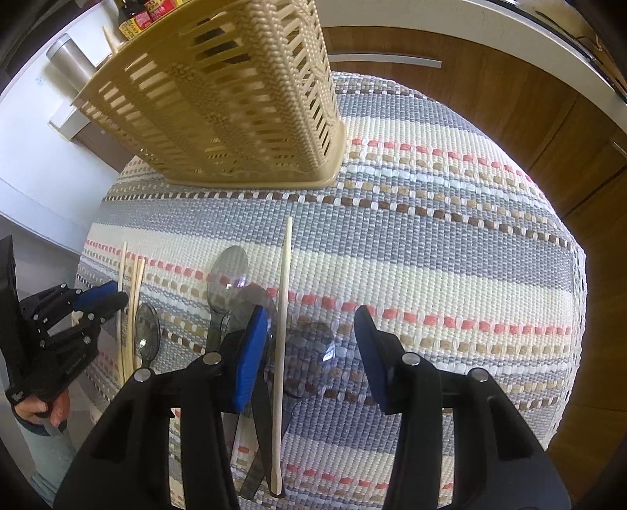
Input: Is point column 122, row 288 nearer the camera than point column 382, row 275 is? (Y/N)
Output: N
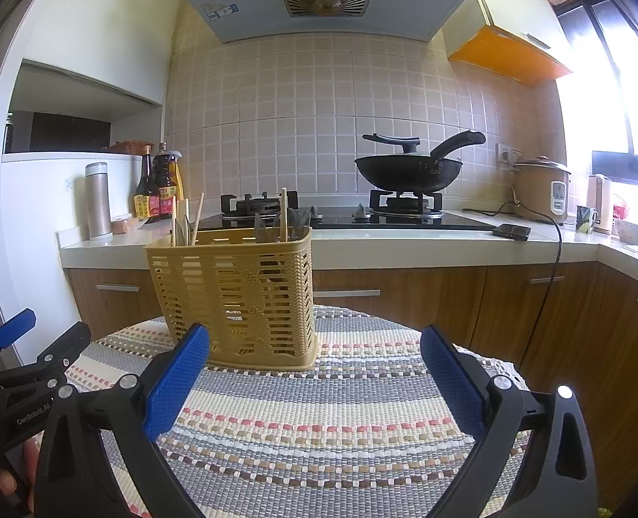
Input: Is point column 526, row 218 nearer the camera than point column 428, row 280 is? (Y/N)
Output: N
